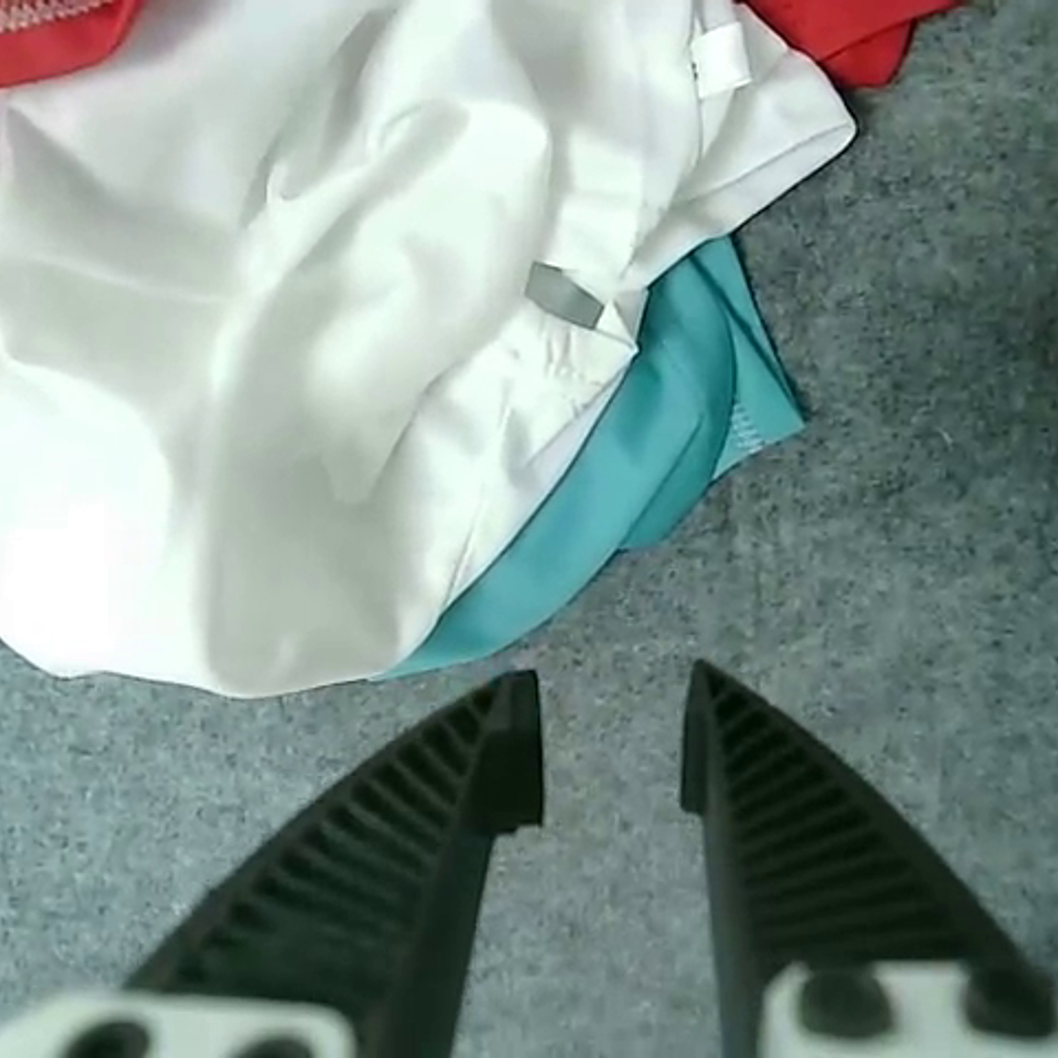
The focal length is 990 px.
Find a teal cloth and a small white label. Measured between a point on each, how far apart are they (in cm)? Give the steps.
Teal cloth: pixel (702, 397), depth ~ 24.6 cm
Small white label: pixel (717, 54), depth ~ 22.7 cm
Gap across the image ~ 7.5 cm
Depth gap = 24.6 - 22.7 = 1.9 cm
Total distance = sqrt(gap across the image**2 + depth gap**2) = sqrt(7.5**2 + 1.9**2) = 7.7 cm
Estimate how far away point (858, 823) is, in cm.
9.4
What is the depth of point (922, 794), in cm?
25.5
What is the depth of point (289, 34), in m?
0.193
